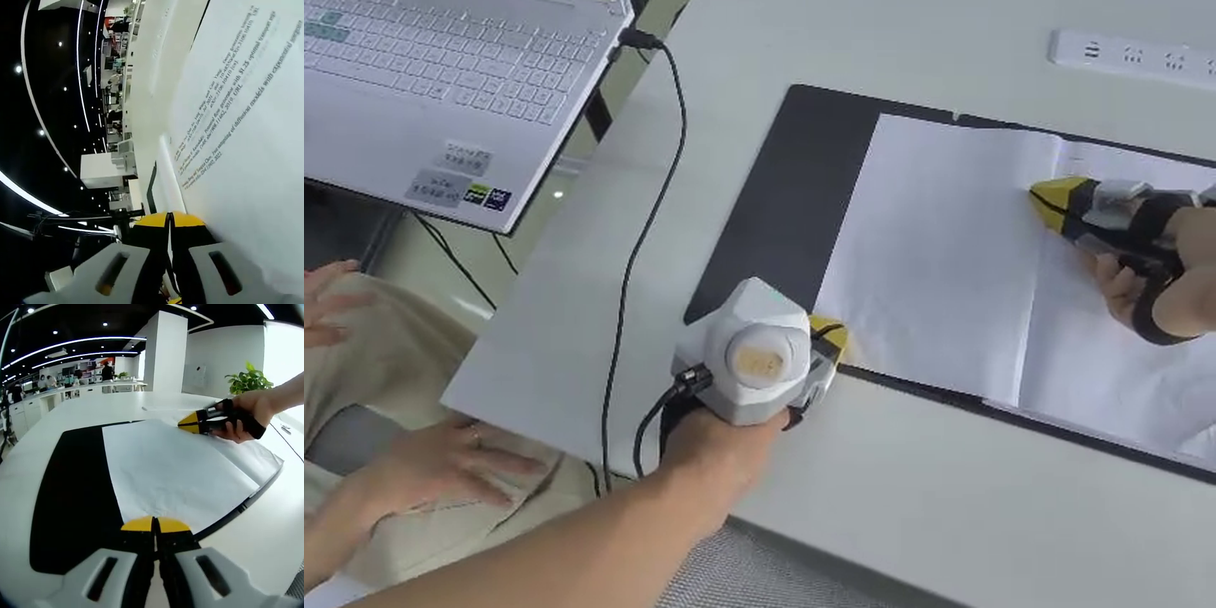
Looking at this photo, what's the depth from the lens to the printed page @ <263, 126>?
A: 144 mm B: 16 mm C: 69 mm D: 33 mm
D
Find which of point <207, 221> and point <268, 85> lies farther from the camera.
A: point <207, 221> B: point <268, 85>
A
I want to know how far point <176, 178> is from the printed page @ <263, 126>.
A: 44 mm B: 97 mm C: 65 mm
B
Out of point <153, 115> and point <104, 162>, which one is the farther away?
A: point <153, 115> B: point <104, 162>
B
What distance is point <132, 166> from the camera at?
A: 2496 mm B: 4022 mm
B
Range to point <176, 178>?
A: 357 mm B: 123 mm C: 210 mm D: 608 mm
B
